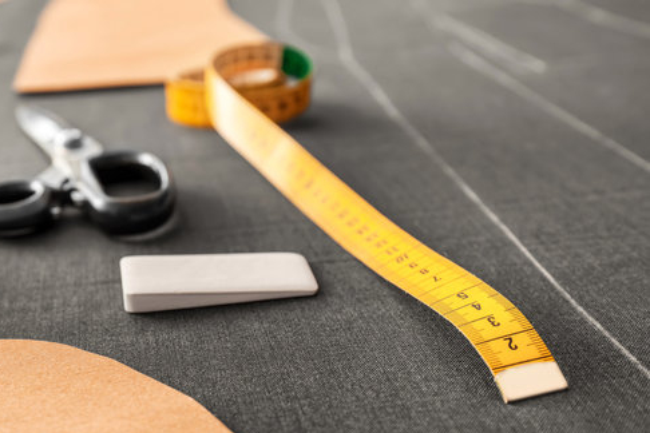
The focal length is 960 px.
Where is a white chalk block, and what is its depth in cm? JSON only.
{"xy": [211, 279], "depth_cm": 37.4}
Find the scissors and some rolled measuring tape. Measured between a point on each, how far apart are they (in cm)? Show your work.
Scissors: at (75, 186), depth ≈ 41.9 cm
Rolled measuring tape: at (347, 215), depth ≈ 42.2 cm
Difference in the image plane ≈ 12.0 cm
Depth difference = 42.2 - 41.9 = 0.3 cm
Total distance = √(difference in the image plane² + depth difference²) = √(12.0² + 0.3²) = 12.0 cm
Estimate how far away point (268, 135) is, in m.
0.479
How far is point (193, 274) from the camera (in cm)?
37.6
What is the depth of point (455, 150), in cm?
48.7
